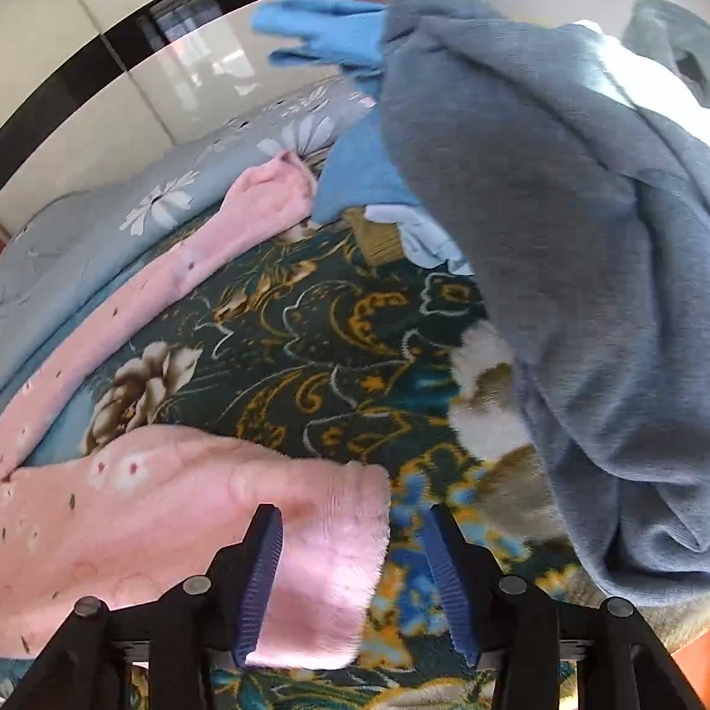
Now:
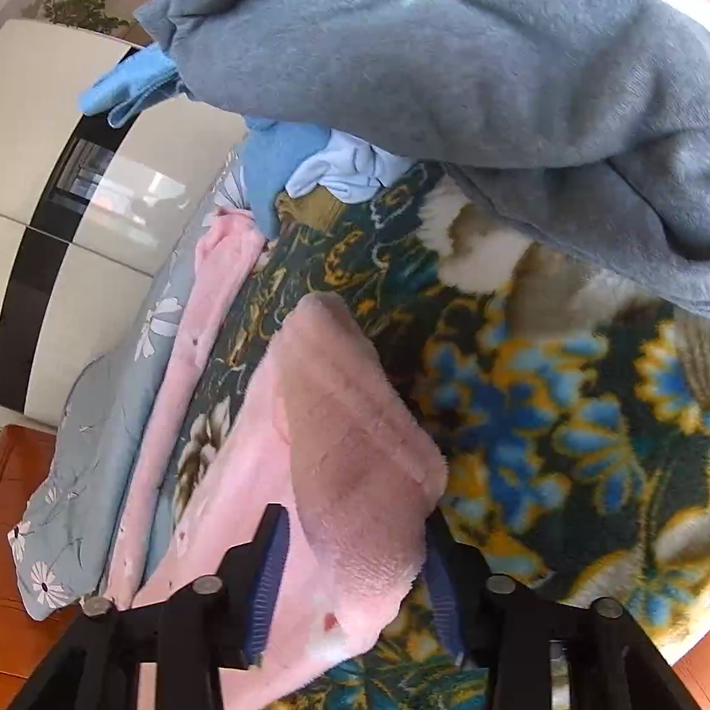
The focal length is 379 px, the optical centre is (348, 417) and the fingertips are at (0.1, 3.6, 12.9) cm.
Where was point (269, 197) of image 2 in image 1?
[345, 202]
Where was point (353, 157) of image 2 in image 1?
[443, 242]
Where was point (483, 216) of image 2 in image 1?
[512, 393]
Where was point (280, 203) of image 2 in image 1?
[350, 213]
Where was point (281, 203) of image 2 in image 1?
[351, 214]
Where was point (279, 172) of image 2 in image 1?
[369, 186]
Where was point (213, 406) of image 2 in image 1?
[181, 346]
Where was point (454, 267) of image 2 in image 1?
[464, 415]
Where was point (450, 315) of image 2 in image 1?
[438, 454]
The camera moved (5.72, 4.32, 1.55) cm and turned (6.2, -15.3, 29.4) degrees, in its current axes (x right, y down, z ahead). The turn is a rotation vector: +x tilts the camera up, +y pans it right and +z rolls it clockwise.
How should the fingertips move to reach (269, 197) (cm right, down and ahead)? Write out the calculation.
Match in image 1: (345, 202)
Lens distortion: large, but it has little effect on this depth
Corrected for the turn = (345, 202) rotated by (-6.2, 15.3, -29.4) degrees = (350, 255)
Disparity in x = 350 - 269 = 81 px
Pixels from centre = 350 - 348 = 2 px
Depth = (focal length * move right - pixels from centre * move ahead) / disparity = (379 * 5.72 - 2 * 1.55) / 81 = (2167.88 - 3.1) / 81 = 2164.78 / 81 = 26.7 cm
Right of the camera ≈ -6.5 cm
Down from the camera ≈ -18.0 cm
From the fingertips = (right, down, depth) - fingertips = (-6.5, -18.0, 26.7) - (0.1, 3.6, 12.9) = (-6.6, -21.6, 13.8) cm
Would closing now pinch that exact spot? no
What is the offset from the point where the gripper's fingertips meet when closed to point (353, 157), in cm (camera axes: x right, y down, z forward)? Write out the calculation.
Match in image 1: (443, 242)
Lens distortion: large, but it has little effect on this depth
Corrected for the turn = (443, 242) rotated by (-6.2, 15.3, -29.4) degrees = (453, 228)
Disparity in x = 453 - 353 = 100 px
Pixels from centre = 453 - 348 = 105 px
Depth = (focal length * move right - pixels from centre * move ahead) / disparity = (379 * 5.72 - 105 * 1.55) / 100 = (2167.88 - 162.75) / 100 = 2005.13 / 100 = 20.1 cm
Right of the camera ≈ 0.3 cm
Down from the camera ≈ -16.7 cm
From the fingertips = (right, down, depth) - fingertips = (0.3, -16.7, 20.1) - (0.1, 3.6, 12.9) = (0.2, -20.3, 7.2) cm
Would closing now pinch that exact spot? no
